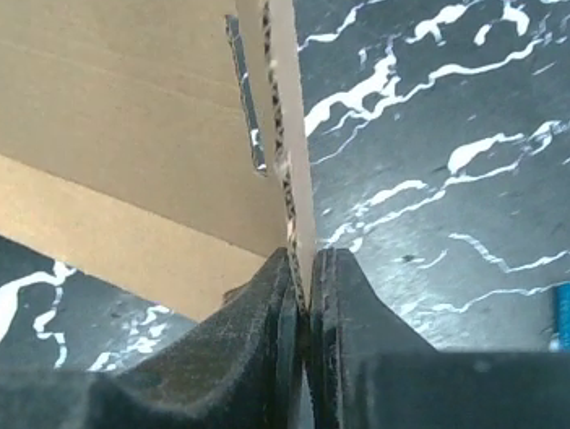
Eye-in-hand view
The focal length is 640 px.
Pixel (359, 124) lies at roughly 31.5 cm from the camera.
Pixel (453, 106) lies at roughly 31.3 cm from the camera.
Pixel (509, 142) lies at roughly 30.8 cm from the camera.
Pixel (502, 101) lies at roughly 31.1 cm from the camera.
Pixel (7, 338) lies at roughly 31.2 cm from the camera.
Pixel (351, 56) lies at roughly 32.2 cm from the camera.
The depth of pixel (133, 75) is 17.9 cm.
